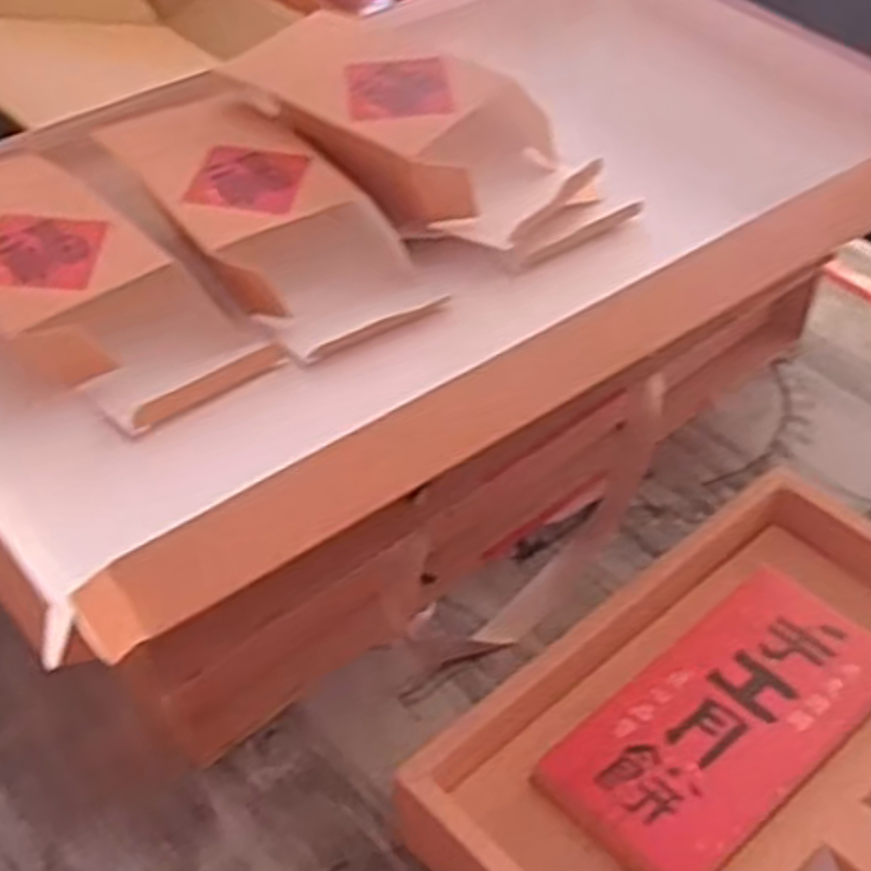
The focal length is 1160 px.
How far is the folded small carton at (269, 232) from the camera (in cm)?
57.1
